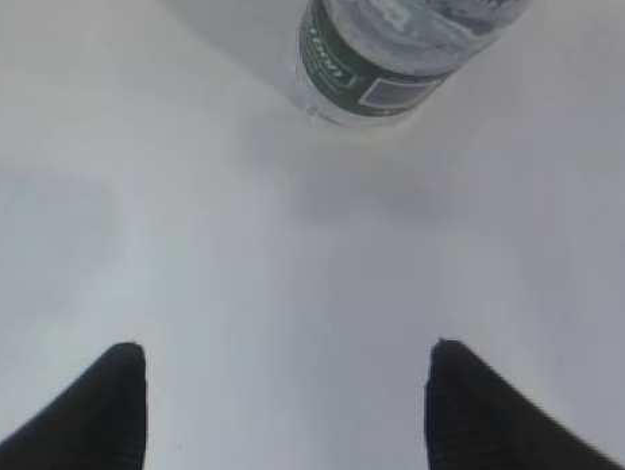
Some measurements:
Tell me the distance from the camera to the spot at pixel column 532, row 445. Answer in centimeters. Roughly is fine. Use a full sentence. The distance between the lens and the spot at pixel column 532, row 445 is 9 centimeters.
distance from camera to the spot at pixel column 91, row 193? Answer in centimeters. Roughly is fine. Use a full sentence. The spot at pixel column 91, row 193 lies at roughly 26 centimeters from the camera.
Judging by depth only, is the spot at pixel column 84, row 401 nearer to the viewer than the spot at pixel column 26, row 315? yep
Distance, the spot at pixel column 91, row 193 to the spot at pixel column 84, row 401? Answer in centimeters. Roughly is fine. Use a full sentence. The real-world distance between the spot at pixel column 91, row 193 and the spot at pixel column 84, row 401 is approximately 18 centimeters.
